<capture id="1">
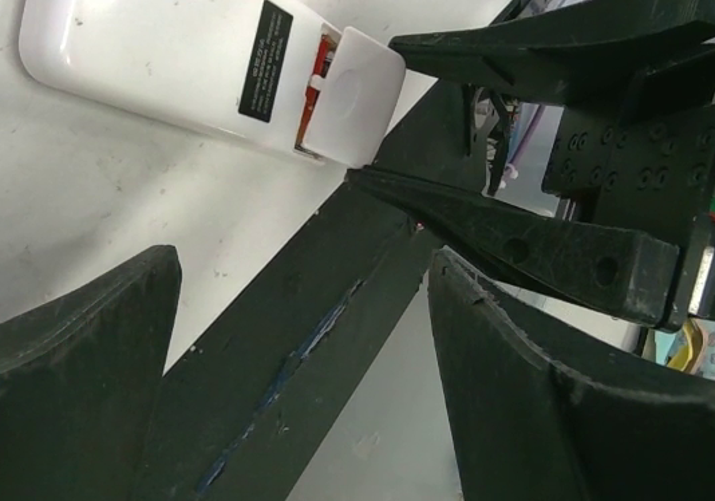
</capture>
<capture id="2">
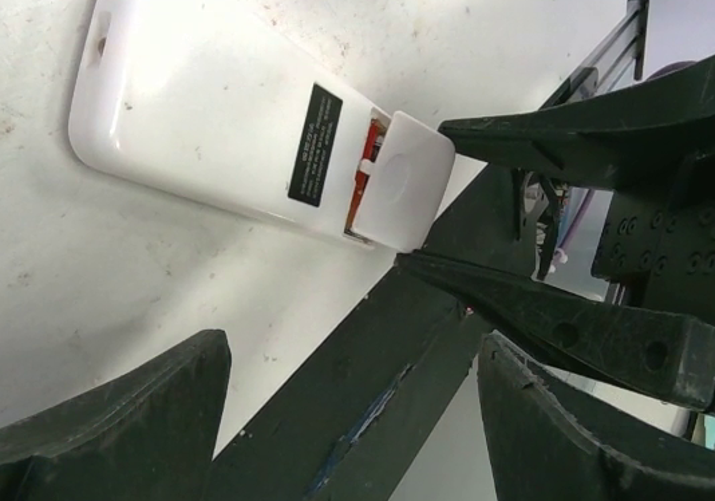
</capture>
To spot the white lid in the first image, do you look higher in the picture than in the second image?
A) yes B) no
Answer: A) yes
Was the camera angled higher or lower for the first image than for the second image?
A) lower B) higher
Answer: A) lower
